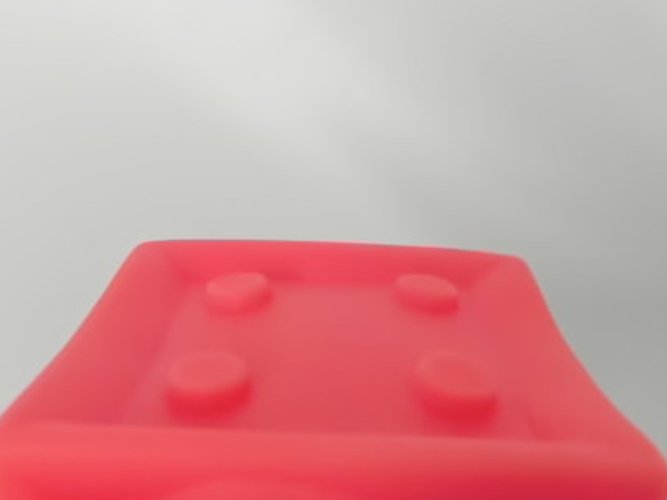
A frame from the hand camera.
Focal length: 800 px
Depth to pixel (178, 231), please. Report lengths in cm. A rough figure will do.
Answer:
25 centimeters
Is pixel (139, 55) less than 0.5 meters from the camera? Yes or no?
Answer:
yes
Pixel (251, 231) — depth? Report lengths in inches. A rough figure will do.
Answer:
10 inches
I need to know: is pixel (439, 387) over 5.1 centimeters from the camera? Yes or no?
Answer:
yes
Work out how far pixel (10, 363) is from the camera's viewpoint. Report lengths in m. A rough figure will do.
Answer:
0.27 meters
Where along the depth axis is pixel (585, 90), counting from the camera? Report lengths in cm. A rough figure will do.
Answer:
24 centimeters
